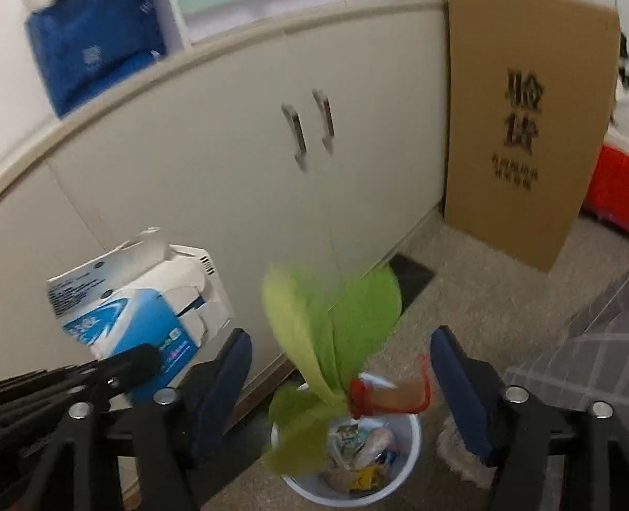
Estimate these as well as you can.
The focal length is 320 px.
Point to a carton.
131,314
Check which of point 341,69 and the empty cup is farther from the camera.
No empty cup in view, so I can't say.
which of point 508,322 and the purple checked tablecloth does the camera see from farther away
I don't see a purple checked tablecloth.
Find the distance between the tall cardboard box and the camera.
67.6 centimeters
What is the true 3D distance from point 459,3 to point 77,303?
89.5 centimeters
